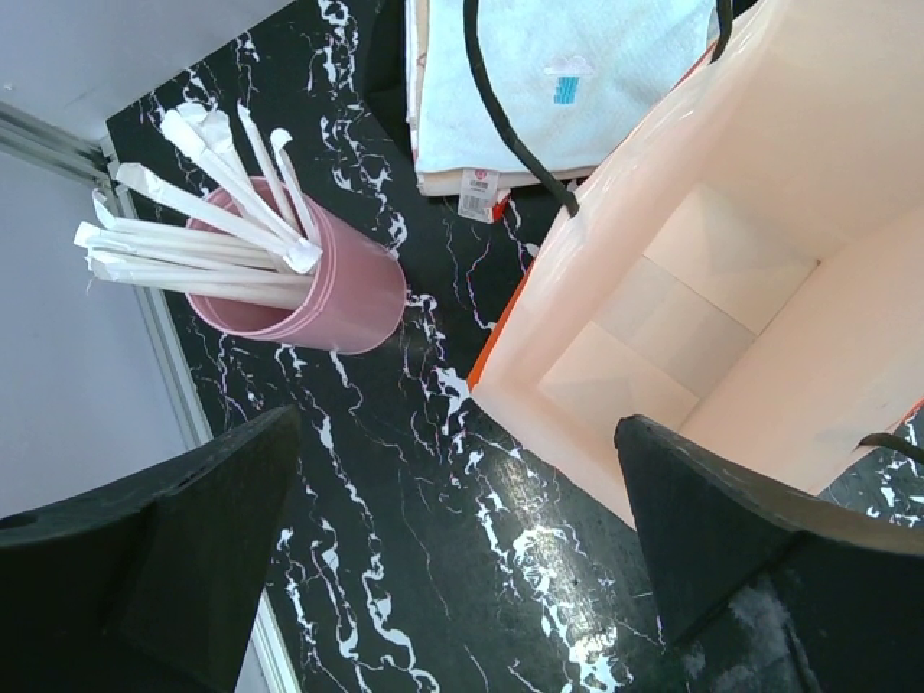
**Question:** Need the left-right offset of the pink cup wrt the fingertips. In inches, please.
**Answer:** 3.2 inches left

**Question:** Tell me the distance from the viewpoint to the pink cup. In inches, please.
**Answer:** 16.0 inches

